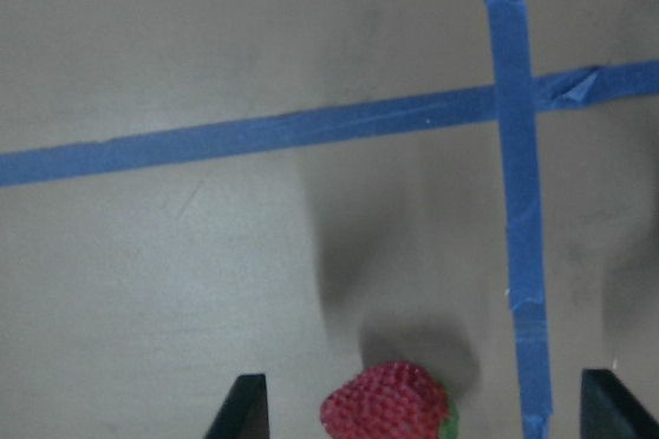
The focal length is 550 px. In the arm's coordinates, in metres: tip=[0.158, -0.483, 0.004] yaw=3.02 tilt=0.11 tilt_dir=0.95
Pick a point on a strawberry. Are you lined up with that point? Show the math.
Strawberry: at (392, 415)
Going straight down, the gripper lands at: (421, 387)
Error right in the image: about -0.008 m
Error up in the image: about -0.003 m
Image right, in the arm's axes = (cos(yaw), sin(yaw)) = (cos(3.02), sin(3.02)) = (-0.993, 0.121)
Image up, in the arm's axes = (-sin(yaw), cos(yaw)) = (-0.121, -0.993)
Move = error right * image right + error up * image up = -0.008 * (-0.993, 0.121) + (-0.003) * (-0.121, -0.993) = (0.008, 0.002) m
New position = tip + move = (0.158, -0.483) + (0.008, 0.002) = (0.166, -0.481) m
Length of the move = sqrt(0.008^2 + 0.002^2) = 0.008 m
Lined up (within 0.02 m)? 0.008 < 0.02, so yes
